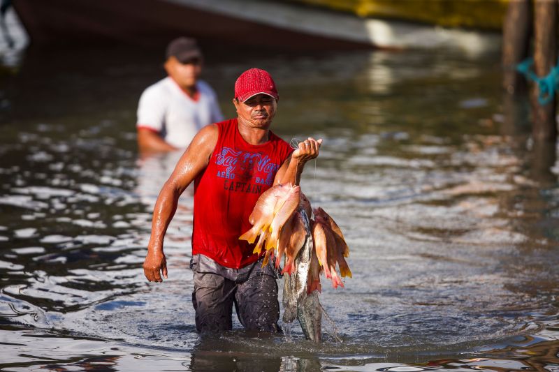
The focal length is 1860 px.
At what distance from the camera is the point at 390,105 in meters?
32.6

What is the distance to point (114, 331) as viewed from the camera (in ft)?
41.2

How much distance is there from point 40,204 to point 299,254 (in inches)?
345

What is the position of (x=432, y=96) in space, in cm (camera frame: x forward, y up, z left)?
(3447, 166, -284)

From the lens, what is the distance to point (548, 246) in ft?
54.5

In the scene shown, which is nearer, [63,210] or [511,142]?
[63,210]

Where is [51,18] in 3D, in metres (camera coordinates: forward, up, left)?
(46.03, 4.15, 5.65)

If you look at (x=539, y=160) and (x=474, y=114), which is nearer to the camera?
(x=539, y=160)

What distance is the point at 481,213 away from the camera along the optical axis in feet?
63.0

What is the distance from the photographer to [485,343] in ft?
39.5

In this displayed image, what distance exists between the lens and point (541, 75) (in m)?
24.9

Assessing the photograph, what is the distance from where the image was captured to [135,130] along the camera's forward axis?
27969mm

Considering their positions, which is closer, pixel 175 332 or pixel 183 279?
pixel 175 332

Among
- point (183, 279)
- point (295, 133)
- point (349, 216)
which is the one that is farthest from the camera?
point (295, 133)

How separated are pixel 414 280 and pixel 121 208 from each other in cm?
517

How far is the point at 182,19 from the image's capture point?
4581 centimetres

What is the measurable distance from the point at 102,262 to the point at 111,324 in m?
2.99

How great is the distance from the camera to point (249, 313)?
11562 mm

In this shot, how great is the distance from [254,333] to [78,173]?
36.3 feet

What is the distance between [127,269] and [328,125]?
13.9 metres

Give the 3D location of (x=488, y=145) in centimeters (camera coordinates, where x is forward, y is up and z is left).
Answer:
(2600, 57, -292)

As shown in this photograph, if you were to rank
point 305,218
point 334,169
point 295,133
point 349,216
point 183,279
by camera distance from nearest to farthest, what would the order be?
1. point 305,218
2. point 183,279
3. point 349,216
4. point 334,169
5. point 295,133

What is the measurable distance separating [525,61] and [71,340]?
22297mm
